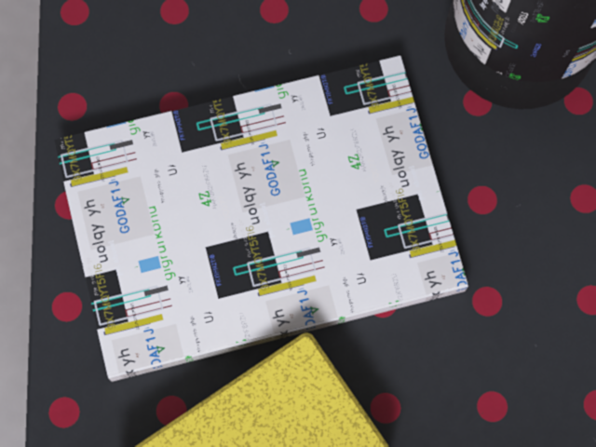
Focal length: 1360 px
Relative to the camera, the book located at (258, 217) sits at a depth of 25.5 inches.
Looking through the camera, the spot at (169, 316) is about 25.1 inches away.
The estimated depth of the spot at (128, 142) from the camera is 25.9 inches.
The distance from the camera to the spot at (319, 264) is 25.3 inches.
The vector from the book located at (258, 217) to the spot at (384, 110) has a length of 3.2 inches.
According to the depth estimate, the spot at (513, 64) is 24.5 inches from the camera.
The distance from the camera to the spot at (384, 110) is 26.0 inches.
